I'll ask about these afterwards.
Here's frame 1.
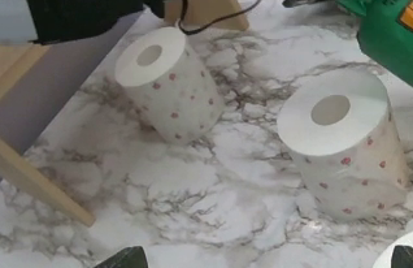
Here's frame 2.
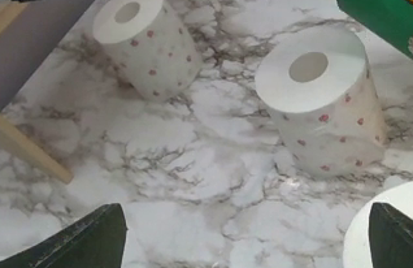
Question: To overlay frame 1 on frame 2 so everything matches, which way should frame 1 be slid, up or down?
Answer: Up.

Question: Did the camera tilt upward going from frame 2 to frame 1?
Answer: Yes.

